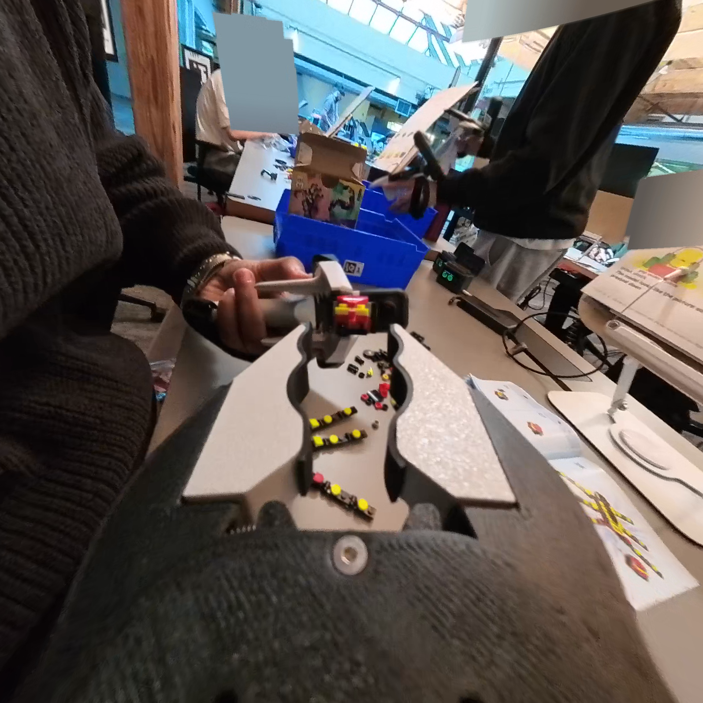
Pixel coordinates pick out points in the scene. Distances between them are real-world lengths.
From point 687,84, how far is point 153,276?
7.448 meters

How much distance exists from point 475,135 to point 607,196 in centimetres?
137.3

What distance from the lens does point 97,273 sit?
0.226 meters

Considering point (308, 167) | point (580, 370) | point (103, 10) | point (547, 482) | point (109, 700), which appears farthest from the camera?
point (103, 10)

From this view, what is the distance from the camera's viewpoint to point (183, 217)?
1.054 ft

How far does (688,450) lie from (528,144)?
0.686 meters

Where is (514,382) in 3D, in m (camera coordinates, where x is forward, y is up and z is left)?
(0.476, -0.051, -0.264)

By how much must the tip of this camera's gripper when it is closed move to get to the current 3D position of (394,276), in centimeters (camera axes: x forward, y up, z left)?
(46.3, 14.2, -8.9)

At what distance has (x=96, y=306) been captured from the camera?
14.86 inches

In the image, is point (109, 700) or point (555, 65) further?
point (555, 65)

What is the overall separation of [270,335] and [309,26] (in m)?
6.816

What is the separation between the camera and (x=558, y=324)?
2.108 meters

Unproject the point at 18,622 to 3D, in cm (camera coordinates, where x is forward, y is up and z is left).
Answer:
(13.1, -12.0, 14.8)

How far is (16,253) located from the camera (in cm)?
12.9

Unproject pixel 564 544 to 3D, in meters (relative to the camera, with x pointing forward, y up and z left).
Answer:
(0.055, -0.036, -0.040)

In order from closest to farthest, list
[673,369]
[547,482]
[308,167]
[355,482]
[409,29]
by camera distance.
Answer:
[547,482], [355,482], [673,369], [308,167], [409,29]

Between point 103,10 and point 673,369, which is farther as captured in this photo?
point 103,10

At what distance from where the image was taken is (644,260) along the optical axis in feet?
1.254

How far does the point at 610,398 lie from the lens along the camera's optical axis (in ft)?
1.701

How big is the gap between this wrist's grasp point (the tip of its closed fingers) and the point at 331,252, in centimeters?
43.6

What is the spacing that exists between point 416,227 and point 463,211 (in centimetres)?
206.0

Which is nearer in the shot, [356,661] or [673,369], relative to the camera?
[356,661]

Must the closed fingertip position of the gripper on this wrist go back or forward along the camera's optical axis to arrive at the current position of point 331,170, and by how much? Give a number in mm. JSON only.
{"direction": "forward", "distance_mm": 424}

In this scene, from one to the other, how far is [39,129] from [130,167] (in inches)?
8.33

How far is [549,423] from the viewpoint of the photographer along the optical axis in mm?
380

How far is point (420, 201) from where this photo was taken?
72.5 cm

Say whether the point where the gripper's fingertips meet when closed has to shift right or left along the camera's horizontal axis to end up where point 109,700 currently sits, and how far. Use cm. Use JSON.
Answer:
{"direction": "left", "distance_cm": 3.0}
